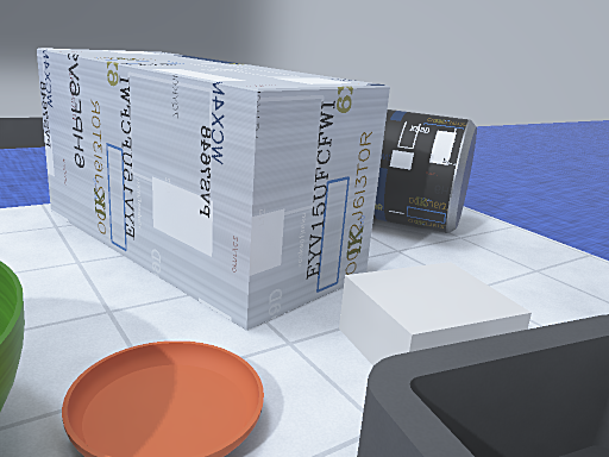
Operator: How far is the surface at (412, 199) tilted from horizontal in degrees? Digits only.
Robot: 74
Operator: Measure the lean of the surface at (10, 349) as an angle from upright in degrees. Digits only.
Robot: 4
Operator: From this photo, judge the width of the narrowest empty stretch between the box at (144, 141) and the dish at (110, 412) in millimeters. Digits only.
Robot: 27
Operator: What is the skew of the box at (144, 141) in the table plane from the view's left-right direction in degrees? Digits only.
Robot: 43
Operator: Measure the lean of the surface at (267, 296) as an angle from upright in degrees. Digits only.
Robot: 0
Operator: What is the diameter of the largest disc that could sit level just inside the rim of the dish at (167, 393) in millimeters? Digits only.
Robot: 57
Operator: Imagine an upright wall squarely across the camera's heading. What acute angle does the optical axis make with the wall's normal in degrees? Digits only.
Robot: 20
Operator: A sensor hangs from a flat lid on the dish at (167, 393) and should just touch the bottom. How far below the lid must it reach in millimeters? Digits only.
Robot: 7
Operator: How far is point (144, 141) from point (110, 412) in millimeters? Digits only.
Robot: 125
